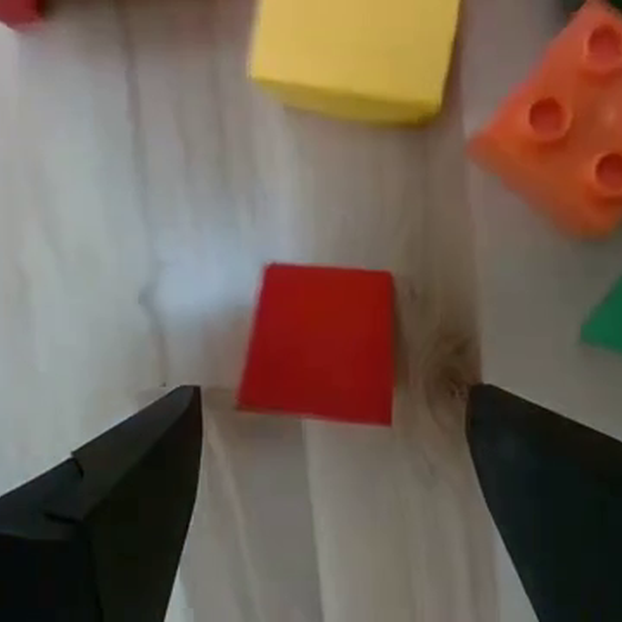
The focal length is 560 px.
To crop away whatever lies beyond the yellow cube at pixel x=351, y=54, on the side opposite the orange brick at pixel x=581, y=139, which edge of the image would you trim, right or left? Answer: Left.
Which side of the yellow cube at pixel x=351, y=54, left or right from the camera's view, is farther from the orange brick at pixel x=581, y=139 for a hand to reach in? Answer: Left.
